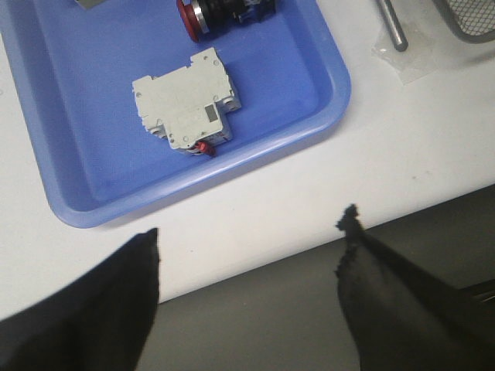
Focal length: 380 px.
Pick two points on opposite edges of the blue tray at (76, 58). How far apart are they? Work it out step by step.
Actual size ≈ 26.2 cm
Edge pixels: (26, 119), (329, 34)
Size in the image = √((329 - 26)² + (119 - 34)²) = 315 px
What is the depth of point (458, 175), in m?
0.289
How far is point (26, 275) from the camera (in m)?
0.345
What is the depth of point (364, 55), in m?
0.316
